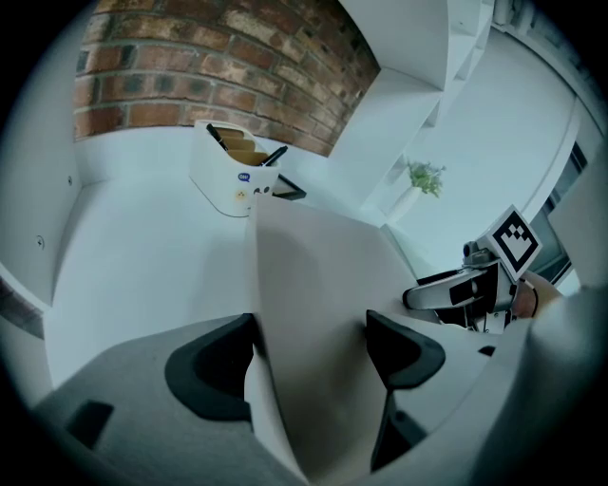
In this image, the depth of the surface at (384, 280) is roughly 0.146 meters.
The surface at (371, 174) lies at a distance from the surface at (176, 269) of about 0.544 meters.
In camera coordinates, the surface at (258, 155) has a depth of 0.197 meters.
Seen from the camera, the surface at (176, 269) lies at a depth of 0.113 meters.
